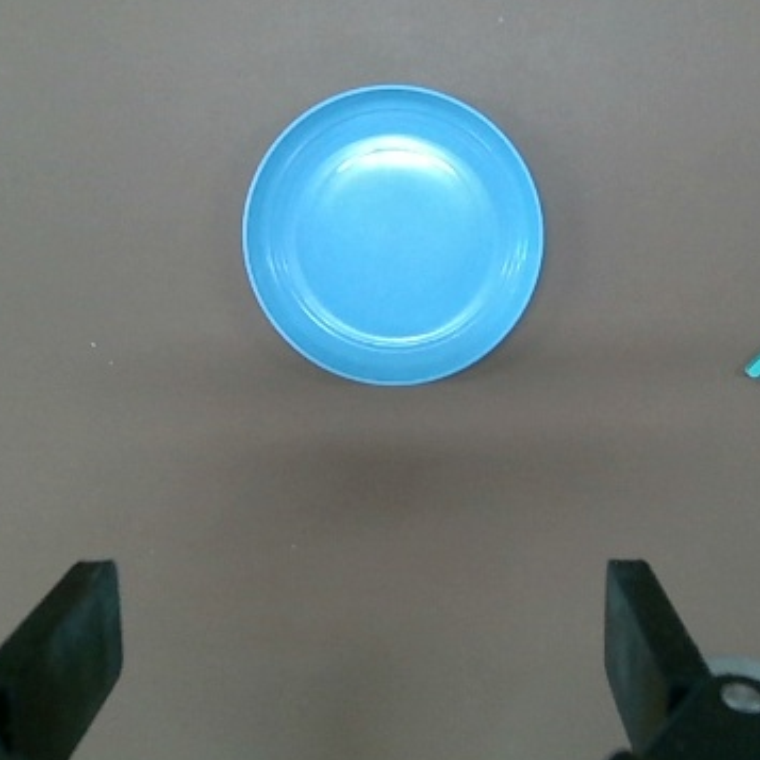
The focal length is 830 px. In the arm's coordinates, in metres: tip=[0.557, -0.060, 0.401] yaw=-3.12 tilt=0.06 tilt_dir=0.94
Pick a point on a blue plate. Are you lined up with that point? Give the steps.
Blue plate: at (394, 216)
Spot straight below the gripper: (424, 278)
Error right in the image: about -0.019 m
Error up in the image: about 0.042 m
Image right, in the arm's axes = (cos(yaw), sin(yaw)) = (cos(-3.12), sin(-3.12)) = (-1.000, -0.022)
Image up, in the arm's axes = (-sin(yaw), cos(yaw)) = (0.022, -1.000)
Move = error right * image right + error up * image up = -0.019 * (-1.000, -0.022) + 0.042 * (0.022, -1.000) = (0.020, -0.042) m
New position = tip + move = (0.557, -0.060) + (0.020, -0.042) = (0.577, -0.102) m
Distance to move = sqrt(0.020^2 + (-0.042)^2) = 0.047 m
Lined up (within 0.02 m)? 0.047 >= 0.02, so no
